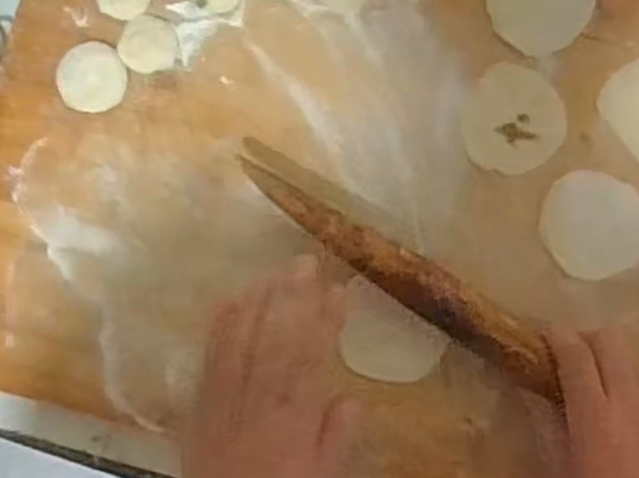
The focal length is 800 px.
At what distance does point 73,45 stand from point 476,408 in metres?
0.34

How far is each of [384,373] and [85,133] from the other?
238 mm

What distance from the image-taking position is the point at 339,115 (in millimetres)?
496

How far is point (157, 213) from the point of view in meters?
0.50

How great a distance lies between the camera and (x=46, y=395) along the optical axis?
501mm

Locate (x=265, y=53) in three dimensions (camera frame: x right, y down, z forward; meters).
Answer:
(-0.034, -0.117, 0.499)

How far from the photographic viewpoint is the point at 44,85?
49.7 centimetres

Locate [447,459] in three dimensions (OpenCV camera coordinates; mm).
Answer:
(80, 137, 500)

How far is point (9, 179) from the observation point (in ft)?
1.63

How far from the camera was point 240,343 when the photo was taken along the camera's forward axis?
0.43 meters

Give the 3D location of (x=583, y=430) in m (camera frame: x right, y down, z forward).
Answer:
(0.147, 0.106, 0.438)

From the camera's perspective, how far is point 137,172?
504 mm

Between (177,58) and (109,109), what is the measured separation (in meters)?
0.05

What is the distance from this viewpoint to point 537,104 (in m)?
0.50

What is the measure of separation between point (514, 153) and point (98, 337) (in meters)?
0.28

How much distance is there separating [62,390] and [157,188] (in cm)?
13.5

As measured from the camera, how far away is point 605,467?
430 mm

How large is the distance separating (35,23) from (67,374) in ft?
0.71
